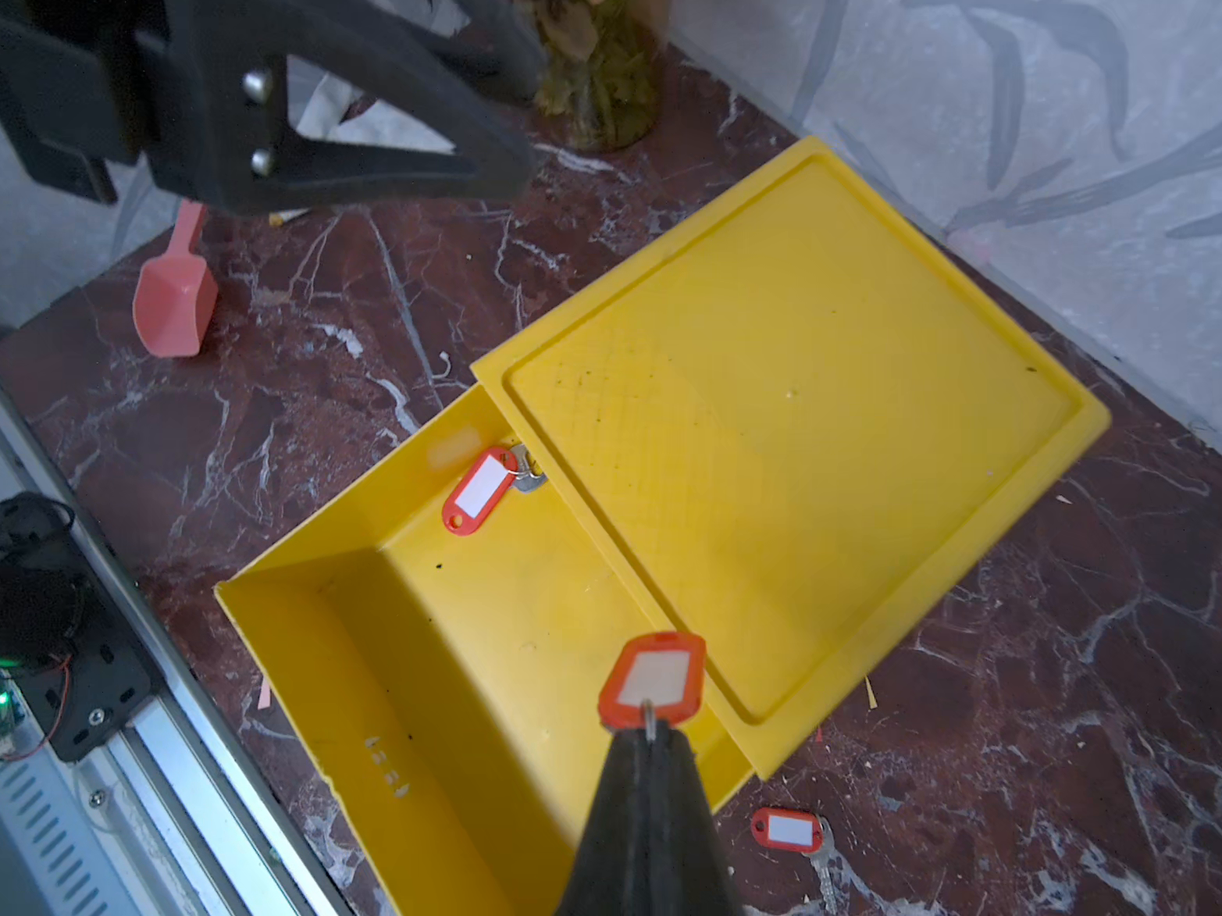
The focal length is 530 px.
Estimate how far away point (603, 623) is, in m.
0.259
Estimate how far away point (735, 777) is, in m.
0.194
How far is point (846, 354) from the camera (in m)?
0.232
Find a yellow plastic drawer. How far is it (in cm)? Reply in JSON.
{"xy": [415, 668], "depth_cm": 25.9}
